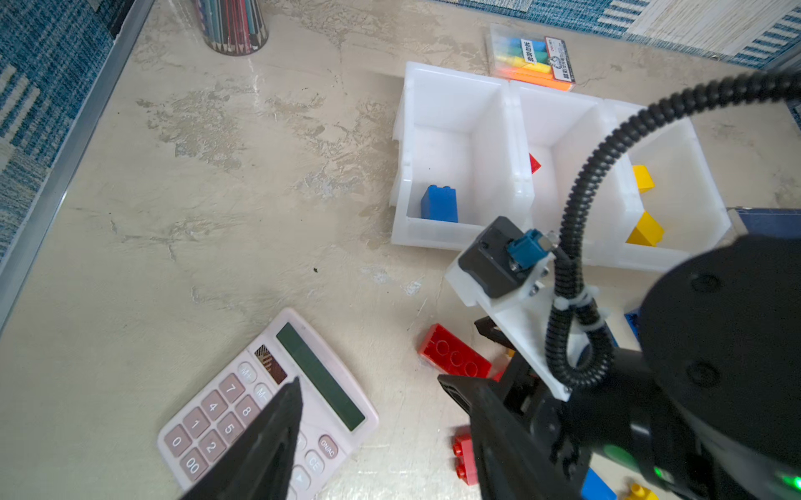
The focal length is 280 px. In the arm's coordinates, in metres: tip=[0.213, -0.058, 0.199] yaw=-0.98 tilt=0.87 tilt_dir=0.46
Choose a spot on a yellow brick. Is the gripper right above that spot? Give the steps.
Yellow brick: at (646, 235)
Where the gripper would land: (355, 383)
Offset right in the image ≈ 0.342 m
Offset up in the image ≈ 0.147 m
Image right, in the arm's axes = (cos(yaw), sin(yaw)) = (cos(-0.98), sin(-0.98)) = (0.557, -0.830)
Image up, in the arm's axes = (-sin(yaw), cos(yaw)) = (0.830, 0.557)
Move = offset right · image right + offset up · image up = 0.342 · (0.557, -0.830) + 0.147 · (0.830, 0.557) = (0.313, -0.202) m
Target = tip + move = (0.213, -0.058) + (0.313, -0.202) = (0.526, -0.260) m
Length of the move = √(0.313² + (-0.202)²) = 0.373 m
Lined up (within 0.02 m)? 0.373 ≥ 0.02, so no
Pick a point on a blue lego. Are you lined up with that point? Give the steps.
Blue lego: at (438, 203)
Where the gripper would land: (355, 383)
Offset right in the image ≈ 0.083 m
Offset up in the image ≈ 0.165 m
Image right, in the arm's axes = (cos(yaw), sin(yaw)) = (cos(-0.98), sin(-0.98)) = (0.557, -0.830)
Image up, in the arm's axes = (-sin(yaw), cos(yaw)) = (0.830, 0.557)
Move = offset right · image right + offset up · image up = 0.083 · (0.557, -0.830) + 0.165 · (0.830, 0.557) = (0.183, 0.023) m
Target = tip + move = (0.213, -0.058) + (0.183, 0.023) = (0.396, -0.035) m
Length of the move = √(0.183² + 0.023²) = 0.184 m
Lined up (within 0.02 m)? 0.184 ≥ 0.02, so no
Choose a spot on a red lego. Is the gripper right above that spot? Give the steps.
Red lego: at (443, 349)
Where the gripper would land: (355, 383)
Offset right in the image ≈ 0.085 m
Offset up in the image ≈ 0.026 m
Image right, in the arm's axes = (cos(yaw), sin(yaw)) = (cos(-0.98), sin(-0.98)) = (0.557, -0.830)
Image up, in the arm's axes = (-sin(yaw), cos(yaw)) = (0.830, 0.557)
Move = offset right · image right + offset up · image up = 0.085 · (0.557, -0.830) + 0.026 · (0.830, 0.557) = (0.069, -0.056) m
Target = tip + move = (0.213, -0.058) + (0.069, -0.056) = (0.282, -0.114) m
Length of the move = √(0.069² + (-0.056)²) = 0.089 m
Lined up (within 0.02 m)? 0.089 ≥ 0.02, so no
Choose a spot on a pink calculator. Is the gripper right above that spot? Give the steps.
Pink calculator: at (288, 353)
Where the gripper would land: (355, 383)
Offset right in the image ≈ -0.058 m
Offset up in the image ≈ 0.022 m
Image right, in the arm's axes = (cos(yaw), sin(yaw)) = (cos(-0.98), sin(-0.98)) = (0.557, -0.830)
Image up, in the arm's axes = (-sin(yaw), cos(yaw)) = (0.830, 0.557)
Move = offset right · image right + offset up · image up = -0.058 · (0.557, -0.830) + 0.022 · (0.830, 0.557) = (-0.014, 0.060) m
Target = tip + move = (0.213, -0.058) + (-0.014, 0.060) = (0.199, 0.002) m
Length of the move = √((-0.014)² + 0.060²) = 0.062 m
Lined up (within 0.02 m)? 0.062 ≥ 0.02, so no
